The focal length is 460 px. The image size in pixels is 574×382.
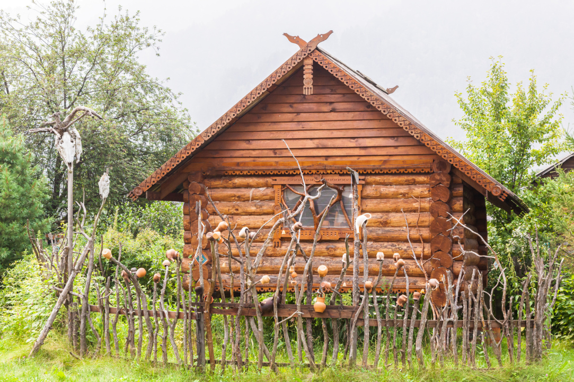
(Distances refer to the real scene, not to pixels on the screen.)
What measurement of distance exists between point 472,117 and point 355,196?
13261 millimetres

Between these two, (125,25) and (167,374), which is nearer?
(167,374)

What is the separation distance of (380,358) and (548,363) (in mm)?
2041

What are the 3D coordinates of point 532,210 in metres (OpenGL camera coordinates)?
(6.34, -0.51, -11.95)

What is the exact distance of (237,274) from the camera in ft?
28.9

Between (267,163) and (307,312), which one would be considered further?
(267,163)

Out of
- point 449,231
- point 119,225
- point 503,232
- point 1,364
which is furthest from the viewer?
point 119,225

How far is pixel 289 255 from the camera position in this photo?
19.6 ft

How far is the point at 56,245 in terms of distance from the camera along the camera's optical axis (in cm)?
889

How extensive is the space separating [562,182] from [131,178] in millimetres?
17263

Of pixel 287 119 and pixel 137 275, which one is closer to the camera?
pixel 137 275

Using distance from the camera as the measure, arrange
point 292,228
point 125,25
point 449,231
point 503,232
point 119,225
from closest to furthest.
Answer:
point 292,228 < point 449,231 < point 503,232 < point 119,225 < point 125,25

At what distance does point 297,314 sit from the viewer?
17.5ft

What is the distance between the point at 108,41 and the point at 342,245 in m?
18.4

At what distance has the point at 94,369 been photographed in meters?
5.91

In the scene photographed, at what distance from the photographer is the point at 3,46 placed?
20.7 meters

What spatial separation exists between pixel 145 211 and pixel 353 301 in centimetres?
1598

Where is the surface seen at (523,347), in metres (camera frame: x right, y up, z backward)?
(3.92, -2.59, -7.66)

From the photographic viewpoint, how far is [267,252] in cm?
886

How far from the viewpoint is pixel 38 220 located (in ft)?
40.8

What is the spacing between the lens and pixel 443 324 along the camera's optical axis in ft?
17.9

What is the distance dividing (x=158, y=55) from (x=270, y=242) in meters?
20.0

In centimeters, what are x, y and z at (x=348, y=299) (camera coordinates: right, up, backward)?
(106, -187, -799)
